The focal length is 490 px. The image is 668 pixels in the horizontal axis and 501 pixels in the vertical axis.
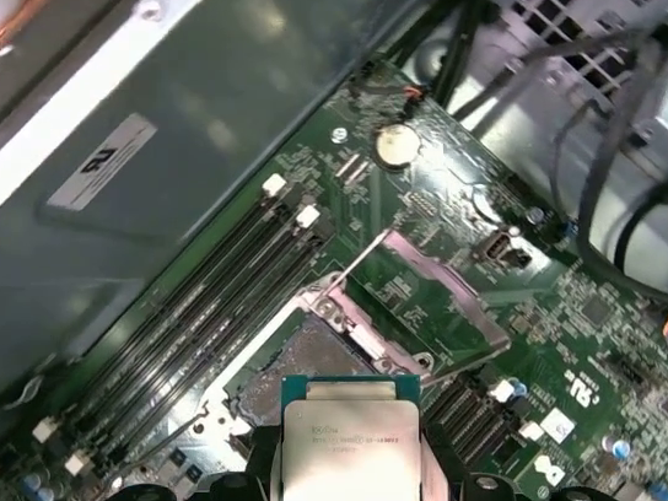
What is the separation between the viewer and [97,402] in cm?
22.2

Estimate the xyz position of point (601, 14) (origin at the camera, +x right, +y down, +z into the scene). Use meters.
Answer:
(0.114, -0.101, 0.209)

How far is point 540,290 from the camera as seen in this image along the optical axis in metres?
0.233

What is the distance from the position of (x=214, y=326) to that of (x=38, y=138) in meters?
0.155

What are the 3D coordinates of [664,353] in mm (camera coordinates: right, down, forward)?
(157, 49, 232)

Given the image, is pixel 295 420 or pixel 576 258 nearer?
pixel 295 420

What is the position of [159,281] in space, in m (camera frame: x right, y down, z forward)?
(-0.083, 0.015, 0.228)

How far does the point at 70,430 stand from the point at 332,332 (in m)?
0.125

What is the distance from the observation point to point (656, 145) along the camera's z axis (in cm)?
16.4

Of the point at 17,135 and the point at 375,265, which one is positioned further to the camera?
the point at 375,265

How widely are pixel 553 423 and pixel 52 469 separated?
23.6cm

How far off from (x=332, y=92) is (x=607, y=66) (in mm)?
129

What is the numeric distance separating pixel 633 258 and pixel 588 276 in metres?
0.033

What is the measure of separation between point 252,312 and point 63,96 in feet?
0.506

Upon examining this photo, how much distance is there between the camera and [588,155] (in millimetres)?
251

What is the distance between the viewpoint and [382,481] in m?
0.150

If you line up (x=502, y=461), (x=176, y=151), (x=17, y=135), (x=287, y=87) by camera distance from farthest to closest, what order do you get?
(x=502, y=461)
(x=287, y=87)
(x=176, y=151)
(x=17, y=135)

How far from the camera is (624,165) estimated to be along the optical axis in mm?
251

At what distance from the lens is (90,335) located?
0.220 metres

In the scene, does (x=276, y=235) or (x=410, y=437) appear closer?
(x=410, y=437)

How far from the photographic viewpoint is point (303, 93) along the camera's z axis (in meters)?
0.209

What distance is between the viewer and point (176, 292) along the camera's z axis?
224 mm

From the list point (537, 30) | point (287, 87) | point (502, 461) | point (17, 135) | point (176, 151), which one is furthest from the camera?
point (537, 30)
